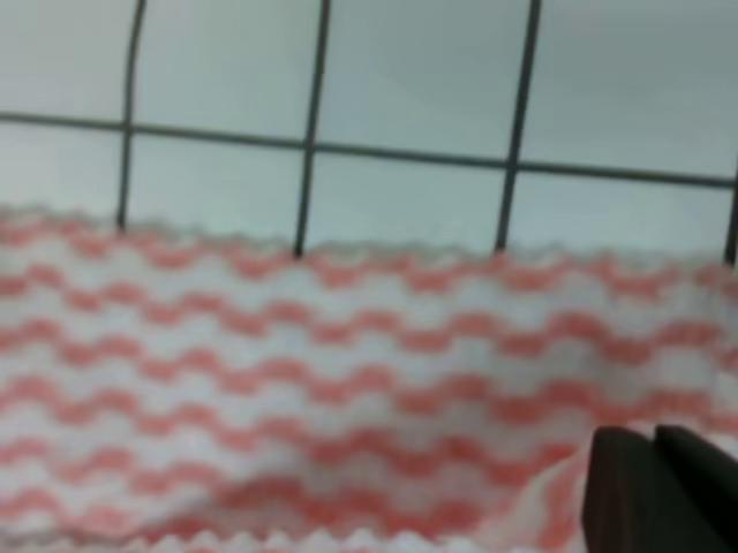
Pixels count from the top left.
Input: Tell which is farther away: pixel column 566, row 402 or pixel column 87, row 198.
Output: pixel column 87, row 198
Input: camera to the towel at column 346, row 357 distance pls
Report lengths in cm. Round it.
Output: approximately 17 centimetres
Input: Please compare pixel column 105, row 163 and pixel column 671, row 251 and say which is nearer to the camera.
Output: pixel column 671, row 251
